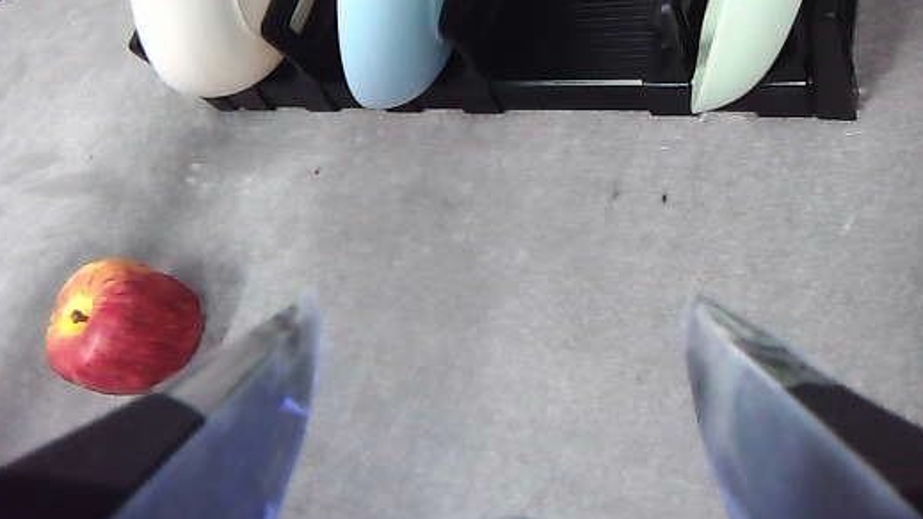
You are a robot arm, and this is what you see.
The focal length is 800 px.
claw tip to the apple distance: 34.2 cm
end effector lateral offset to the rack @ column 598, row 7: 5.1 cm right
the rack depth along approach from the gripper tips: 31.6 cm
